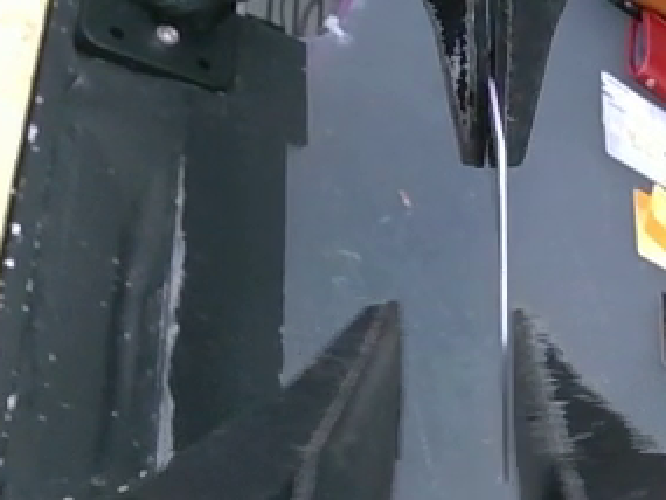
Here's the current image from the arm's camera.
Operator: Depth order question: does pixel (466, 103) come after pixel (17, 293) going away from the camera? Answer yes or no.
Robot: No
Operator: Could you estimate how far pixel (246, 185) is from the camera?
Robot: Approx. 42.2 centimeters
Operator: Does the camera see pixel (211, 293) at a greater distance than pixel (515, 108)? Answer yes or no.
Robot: Yes
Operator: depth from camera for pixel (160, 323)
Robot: Approx. 37.5 centimeters
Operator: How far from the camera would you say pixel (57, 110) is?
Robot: Approx. 39.0 centimeters
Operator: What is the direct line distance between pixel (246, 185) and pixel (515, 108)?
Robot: Approx. 26.8 centimeters
